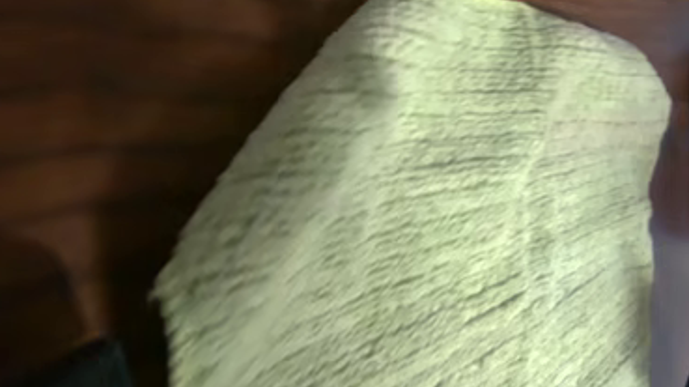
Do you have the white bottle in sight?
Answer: no
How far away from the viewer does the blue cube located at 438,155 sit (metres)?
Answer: There isn't a blue cube in this view.
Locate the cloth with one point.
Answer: 435,234
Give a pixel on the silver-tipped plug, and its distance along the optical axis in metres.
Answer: I don't see any silver-tipped plug in this image.
